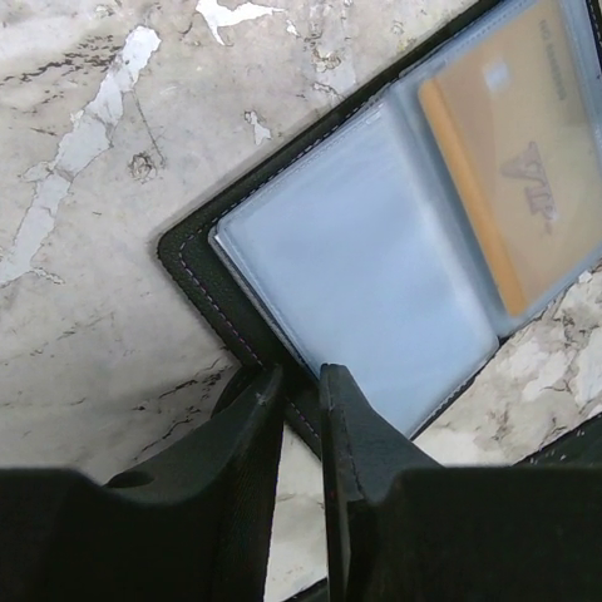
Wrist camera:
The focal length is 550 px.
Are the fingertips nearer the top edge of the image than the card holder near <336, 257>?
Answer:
No.
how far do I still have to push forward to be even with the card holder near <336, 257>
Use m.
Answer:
Something like 0.024 meters.
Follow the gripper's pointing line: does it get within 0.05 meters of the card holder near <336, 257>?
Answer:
Yes
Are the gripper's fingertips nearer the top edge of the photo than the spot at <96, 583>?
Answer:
Yes.
